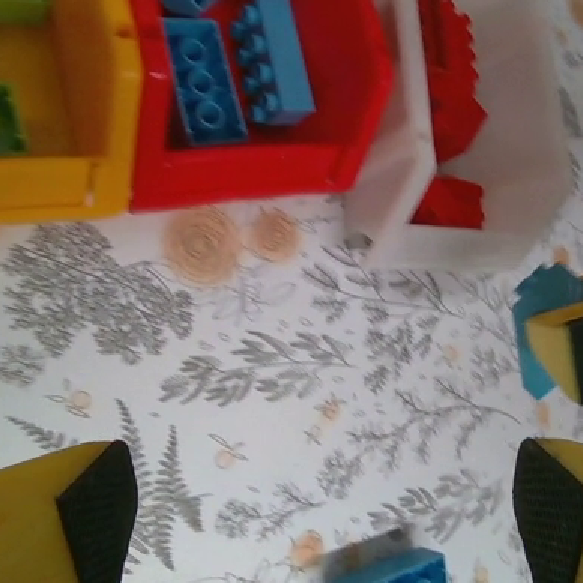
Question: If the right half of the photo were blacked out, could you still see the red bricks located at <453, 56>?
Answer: no

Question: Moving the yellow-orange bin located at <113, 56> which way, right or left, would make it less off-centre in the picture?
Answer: right

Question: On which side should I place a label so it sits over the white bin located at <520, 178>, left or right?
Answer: right

